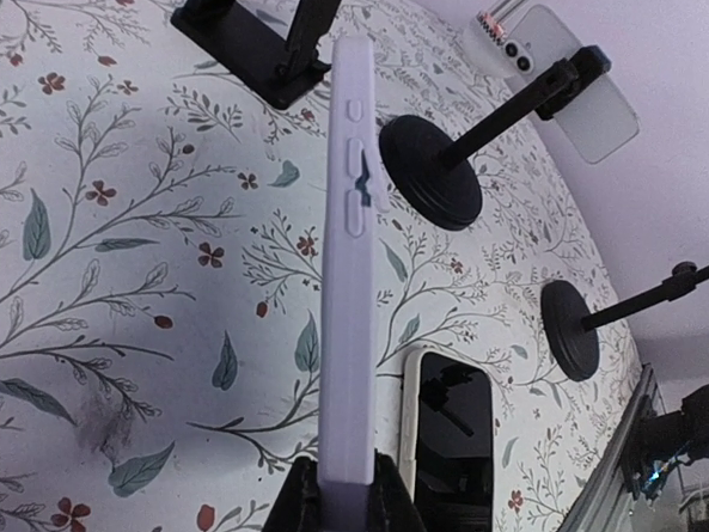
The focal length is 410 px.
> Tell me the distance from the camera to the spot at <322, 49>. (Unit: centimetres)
33.3
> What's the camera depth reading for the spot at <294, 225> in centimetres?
22.8
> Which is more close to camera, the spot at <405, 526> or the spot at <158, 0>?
spot at <405, 526>
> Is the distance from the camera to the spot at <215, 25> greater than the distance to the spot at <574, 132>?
no
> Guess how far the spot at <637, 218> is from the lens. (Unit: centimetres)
58.6
